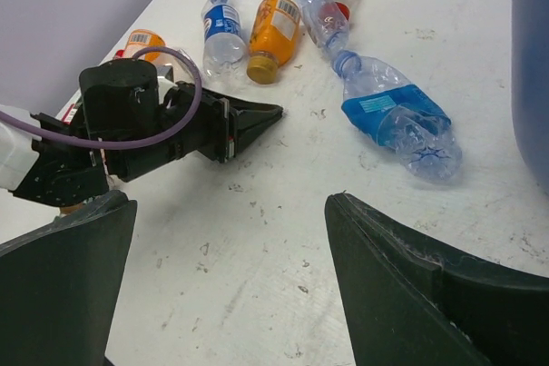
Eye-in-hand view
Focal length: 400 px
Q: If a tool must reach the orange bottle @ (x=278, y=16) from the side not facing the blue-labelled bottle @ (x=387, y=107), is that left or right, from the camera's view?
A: Left
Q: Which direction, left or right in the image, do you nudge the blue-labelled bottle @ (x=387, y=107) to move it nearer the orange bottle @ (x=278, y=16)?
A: Left
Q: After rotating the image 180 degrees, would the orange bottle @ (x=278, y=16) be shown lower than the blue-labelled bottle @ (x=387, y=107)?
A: Yes
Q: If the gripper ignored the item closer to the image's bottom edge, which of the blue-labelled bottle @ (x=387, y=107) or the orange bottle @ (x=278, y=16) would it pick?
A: The orange bottle
